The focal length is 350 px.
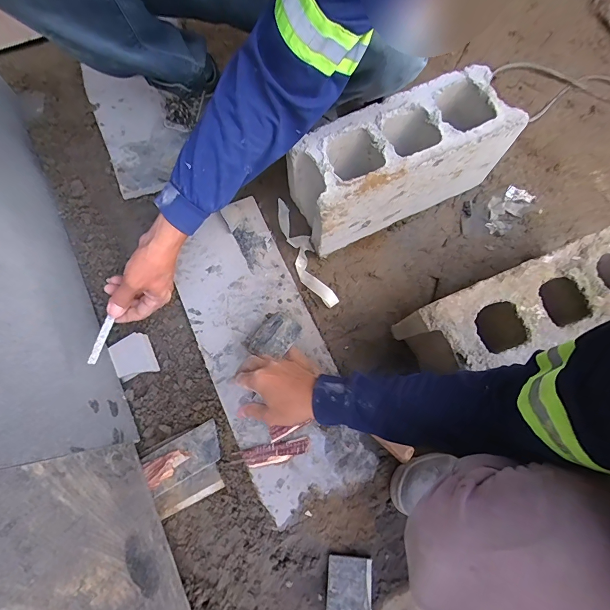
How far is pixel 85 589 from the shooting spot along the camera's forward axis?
37.0cm

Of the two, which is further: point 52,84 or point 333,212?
point 52,84

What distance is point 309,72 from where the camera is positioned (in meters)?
0.429

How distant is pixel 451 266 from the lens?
73.0 centimetres

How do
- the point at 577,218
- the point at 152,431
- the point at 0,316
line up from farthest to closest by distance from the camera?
the point at 577,218
the point at 152,431
the point at 0,316

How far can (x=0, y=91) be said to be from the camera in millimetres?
778

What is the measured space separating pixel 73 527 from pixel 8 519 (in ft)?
0.300

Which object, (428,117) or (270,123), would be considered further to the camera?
(428,117)

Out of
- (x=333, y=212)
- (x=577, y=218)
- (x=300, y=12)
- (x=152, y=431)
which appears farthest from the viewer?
(x=577, y=218)

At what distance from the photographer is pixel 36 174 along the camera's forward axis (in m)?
0.755

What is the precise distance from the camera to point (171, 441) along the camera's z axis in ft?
2.048

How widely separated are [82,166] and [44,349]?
0.495 meters

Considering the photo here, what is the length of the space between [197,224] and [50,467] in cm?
34.8

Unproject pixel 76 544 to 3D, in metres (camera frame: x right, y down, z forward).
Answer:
(-0.253, 0.265, 0.386)

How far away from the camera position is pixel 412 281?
2.364 feet

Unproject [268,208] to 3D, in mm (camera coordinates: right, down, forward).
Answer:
(-80, -210, 758)

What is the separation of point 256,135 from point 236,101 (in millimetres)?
46

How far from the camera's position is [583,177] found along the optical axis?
817 millimetres

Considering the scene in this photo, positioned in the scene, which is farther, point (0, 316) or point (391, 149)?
point (391, 149)

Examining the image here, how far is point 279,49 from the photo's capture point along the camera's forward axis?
41.7 cm

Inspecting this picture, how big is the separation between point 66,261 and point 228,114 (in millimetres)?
481

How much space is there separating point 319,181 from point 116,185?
46.6 centimetres

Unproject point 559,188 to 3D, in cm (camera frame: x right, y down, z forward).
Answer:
(58.3, -26.6, 80.0)
